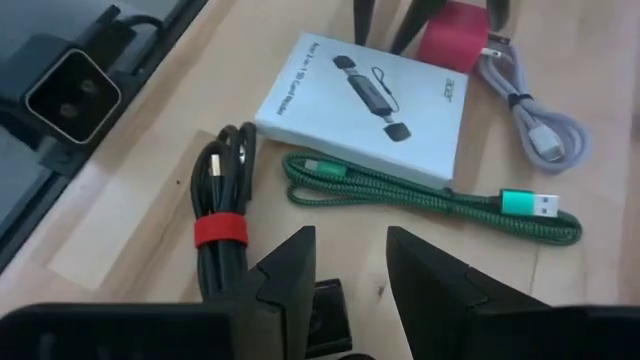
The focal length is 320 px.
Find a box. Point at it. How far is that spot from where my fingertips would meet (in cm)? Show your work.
Where the fingertips would meet: at (352, 237), depth: about 10.9 cm
Box: at (363, 104), depth: about 19.8 cm
Forward = object depth - fingertip depth = 19.8 - 10.9 = 8.9 cm
Right of the fingertips: about 1.6 cm
Down from the fingertips: about -6.6 cm
Distance = sqrt(forward^2 + right^2 + down^2) = sqrt(8.9^2 + 1.6^2 + (-6.6)^2) = 11.2 cm
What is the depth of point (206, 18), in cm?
25.1
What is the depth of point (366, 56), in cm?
21.7
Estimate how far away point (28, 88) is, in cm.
16.0
